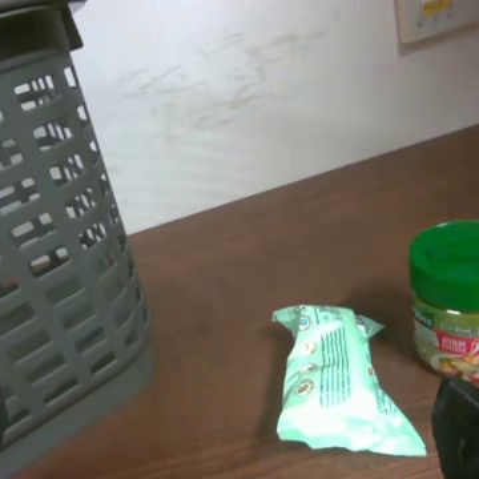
If I want to set a napkin beside the green-lidded jar on the side away from the teal-white packet at (x=339, y=413), which side of the green-lidded jar is that in the image, right or left?
Answer:
Right
If a horizontal line swept up the image from its bottom edge, which would it touch first, the teal-white packet at (x=339, y=413) or the green-lidded jar?
Answer:
The teal-white packet
A horizontal line sweeps up the photo from the bottom edge. Which of the teal-white packet at (x=339, y=413) or the green-lidded jar does it touch first?
Answer:
The teal-white packet
Seen from the camera, does reaching the green-lidded jar from its left put the hand between the teal-white packet at (x=339, y=413) and the green-lidded jar?
Answer:
Yes
